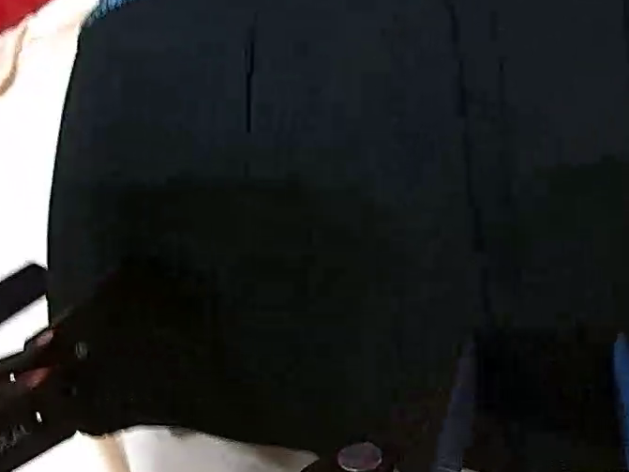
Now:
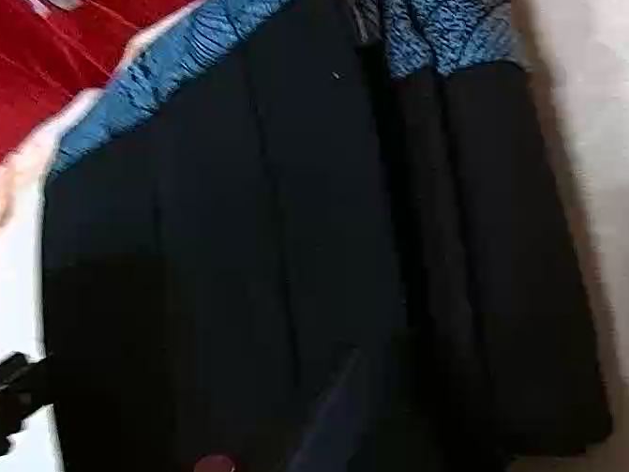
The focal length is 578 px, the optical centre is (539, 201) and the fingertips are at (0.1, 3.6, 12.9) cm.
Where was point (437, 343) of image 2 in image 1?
out of view
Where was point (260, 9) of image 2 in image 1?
out of view
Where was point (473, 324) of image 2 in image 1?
out of view
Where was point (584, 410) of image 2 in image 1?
out of view
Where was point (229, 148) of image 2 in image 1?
out of view
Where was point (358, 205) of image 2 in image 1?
[589, 61]
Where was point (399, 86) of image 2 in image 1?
out of view
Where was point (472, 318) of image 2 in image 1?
out of view
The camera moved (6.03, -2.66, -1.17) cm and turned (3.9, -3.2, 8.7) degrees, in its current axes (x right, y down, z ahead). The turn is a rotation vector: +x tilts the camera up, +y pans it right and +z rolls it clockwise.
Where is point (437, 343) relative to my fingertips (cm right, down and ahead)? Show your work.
In image 1: out of view, so can't triangulate
Depth ≈ 13.8 cm
Right of the camera = (x - centre x) × depth / focal length = (437 - 539) × 13.8 / 578 = -2.4 cm
Down from the camera = (y - centre y) × depth / focal length = (343 - 201) × 13.8 / 578 = 3.4 cm
Offset = (right, down, depth) - fingertips = (-2.4, 3.4, 13.8) - (0.1, 3.6, 12.9) = (-2.5, -0.2, 0.9) cm
Between the fingers? maybe
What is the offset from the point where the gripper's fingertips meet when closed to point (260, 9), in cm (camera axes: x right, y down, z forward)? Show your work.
In image 1: out of view, so can't triangulate
Depth ≈ 15.5 cm
Right of the camera ≈ -8.5 cm
Down from the camera ≈ -5.8 cm
Offset = (right, down, depth) - fingertips = (-8.5, -5.8, 15.5) - (0.1, 3.6, 12.9) = (-8.6, -9.4, 2.6) cm
Between the fingers? no
